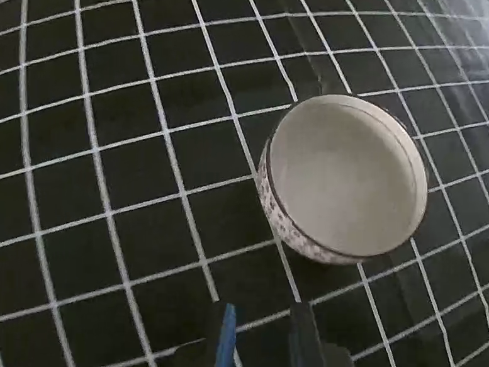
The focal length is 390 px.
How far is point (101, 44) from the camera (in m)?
0.263
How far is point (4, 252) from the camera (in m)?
0.206
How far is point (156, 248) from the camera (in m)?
0.231
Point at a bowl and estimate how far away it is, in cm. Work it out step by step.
Pixel: (342, 179)
Endpoints: (313, 97), (367, 258)
Apparent size = sqrt((367 - 313)^2 + (258 - 97)^2) = 170 px
Physical size: about 9.8 cm
Depth = focal length * physical size / apparent size = 390 * 9.8 / 170 = 22.5 cm
